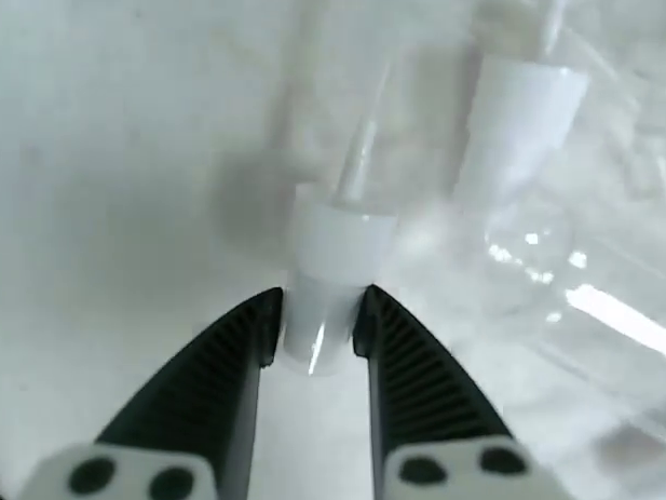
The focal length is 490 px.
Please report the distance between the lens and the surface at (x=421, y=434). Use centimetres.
The camera is separated from the surface at (x=421, y=434) by 8.6cm.
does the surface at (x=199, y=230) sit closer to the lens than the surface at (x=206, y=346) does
No.
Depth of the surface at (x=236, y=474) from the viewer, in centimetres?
Seen from the camera, the surface at (x=236, y=474) lies at a depth of 8.7cm.
